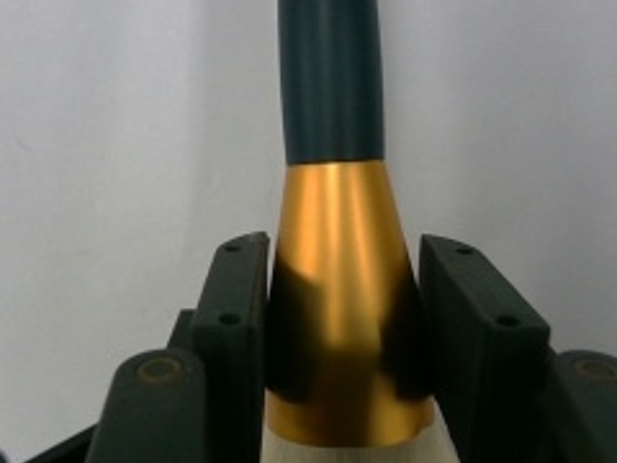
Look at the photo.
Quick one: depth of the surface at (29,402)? Approximately 14.1 cm
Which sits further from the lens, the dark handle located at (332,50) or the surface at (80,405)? The surface at (80,405)
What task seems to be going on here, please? Gripping or holding a brush
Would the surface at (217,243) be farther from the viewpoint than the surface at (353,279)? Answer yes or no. Yes
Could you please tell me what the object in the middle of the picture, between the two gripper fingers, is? It appears to be a brush with a dark handle, a gold-coloured metal collar and pale bristles.
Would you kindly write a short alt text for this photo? Gripper holding a brush against a pale background
